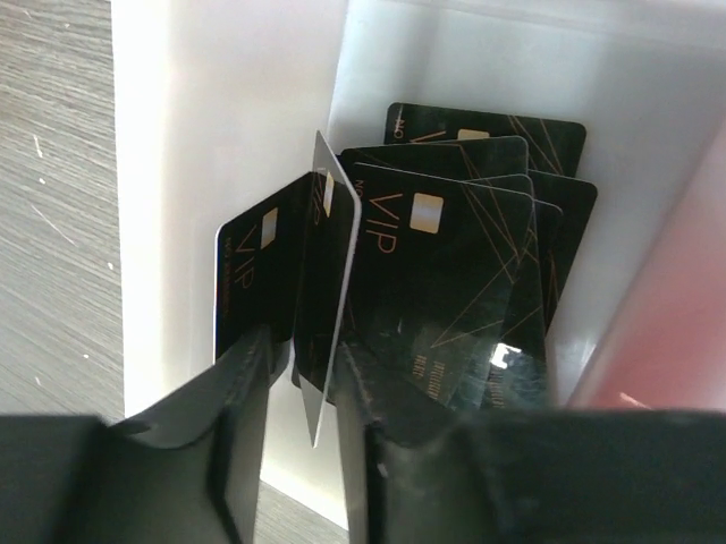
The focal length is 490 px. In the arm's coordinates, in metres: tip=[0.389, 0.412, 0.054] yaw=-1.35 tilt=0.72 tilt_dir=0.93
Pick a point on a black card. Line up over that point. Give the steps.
Black card: at (416, 124)
Spot straight below the gripper: (300, 336)
Offset right in the picture: about 0.022 m
Offset up in the picture: about 0.062 m
Picture right, in the arm's axes = (cos(yaw), sin(yaw)) = (cos(-1.35), sin(-1.35)) = (0.219, -0.976)
Picture up, in the arm's axes = (-sin(yaw), cos(yaw)) = (0.976, 0.219)
Move = offset right * picture right + offset up * picture up = 0.022 * (0.219, -0.976) + 0.062 * (0.976, 0.219) = (0.065, -0.008) m
Goal = tip + move = (0.389, 0.412) + (0.065, -0.008) = (0.454, 0.404) m
Distance to move = sqrt(0.065^2 + (-0.008)^2) = 0.065 m
Lined up already (within 0.02 m)? 0.065 >= 0.02, so no
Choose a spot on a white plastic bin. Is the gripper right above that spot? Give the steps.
White plastic bin: at (196, 61)
Spot straight below the gripper: (300, 336)
Offset right in the picture: about -0.004 m
Offset up in the picture: about 0.076 m
Picture right, in the arm's axes = (cos(yaw), sin(yaw)) = (cos(-1.35), sin(-1.35)) = (0.219, -0.976)
Picture up, in the arm's axes = (-sin(yaw), cos(yaw)) = (0.976, 0.219)
Move = offset right * picture right + offset up * picture up = -0.004 * (0.219, -0.976) + 0.076 * (0.976, 0.219) = (0.073, 0.021) m
Goal = tip + move = (0.389, 0.412) + (0.073, 0.021) = (0.462, 0.433) m
Distance to move = sqrt(0.073^2 + 0.021^2) = 0.076 m
Lined up (within 0.02 m)? 0.076 >= 0.02, so no
